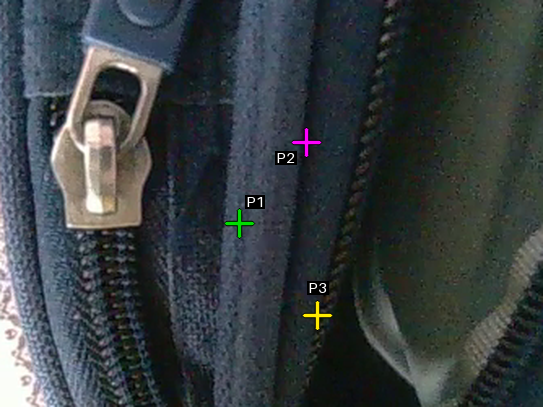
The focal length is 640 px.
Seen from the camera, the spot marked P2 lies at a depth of 66 mm.
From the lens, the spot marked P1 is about 66 mm away.
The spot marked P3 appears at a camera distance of 71 mm.
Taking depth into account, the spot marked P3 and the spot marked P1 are 14 mm apart.
